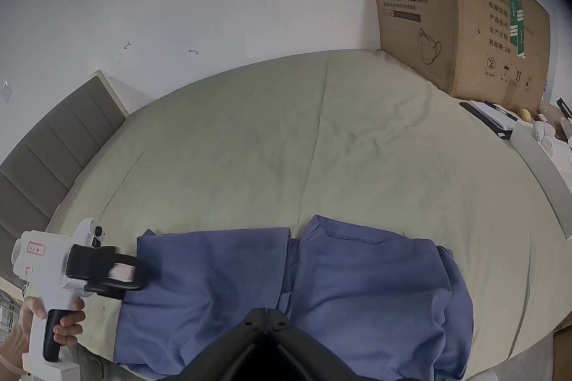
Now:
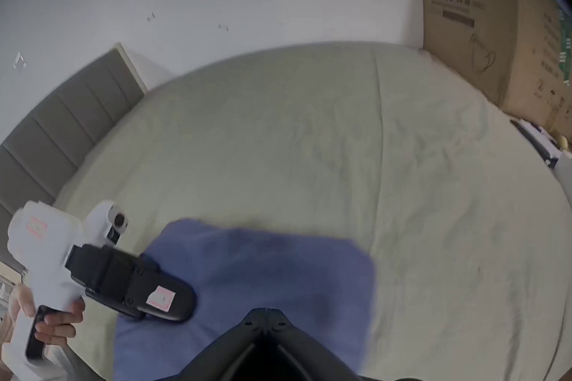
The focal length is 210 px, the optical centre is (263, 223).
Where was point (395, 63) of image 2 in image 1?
[347, 67]
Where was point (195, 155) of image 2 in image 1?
[167, 171]
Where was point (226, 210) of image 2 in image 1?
[189, 212]
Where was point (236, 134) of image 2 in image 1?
[199, 151]
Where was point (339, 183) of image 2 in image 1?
[274, 181]
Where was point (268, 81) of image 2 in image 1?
[230, 100]
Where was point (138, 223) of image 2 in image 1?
[123, 230]
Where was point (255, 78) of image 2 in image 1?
[220, 98]
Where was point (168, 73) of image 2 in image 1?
[146, 96]
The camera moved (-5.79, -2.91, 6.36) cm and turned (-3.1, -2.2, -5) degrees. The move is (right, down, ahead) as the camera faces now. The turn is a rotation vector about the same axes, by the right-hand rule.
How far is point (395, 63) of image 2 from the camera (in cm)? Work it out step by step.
Same point in image 1: (347, 67)
Lens distortion: too large to triangulate
Estimated depth: about 42.7 cm
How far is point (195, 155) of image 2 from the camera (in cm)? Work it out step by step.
Same point in image 1: (167, 171)
Lens distortion: too large to triangulate
Estimated depth: about 35.9 cm
